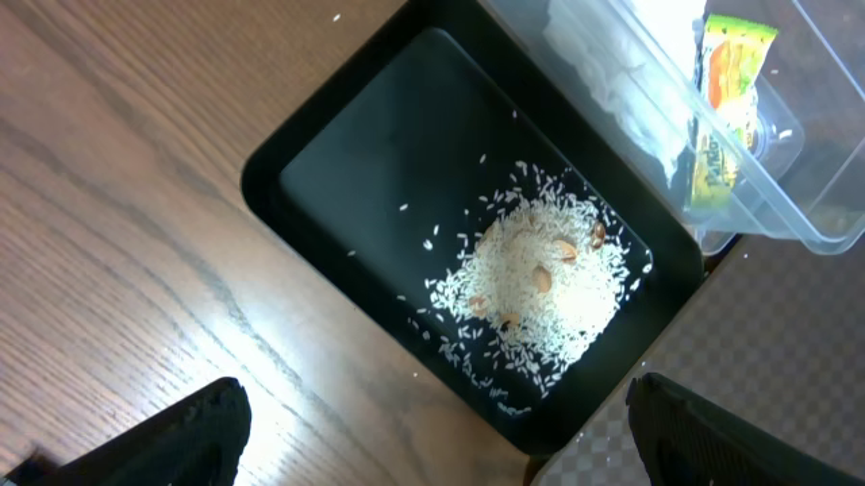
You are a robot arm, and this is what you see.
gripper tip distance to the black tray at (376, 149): 231 millimetres
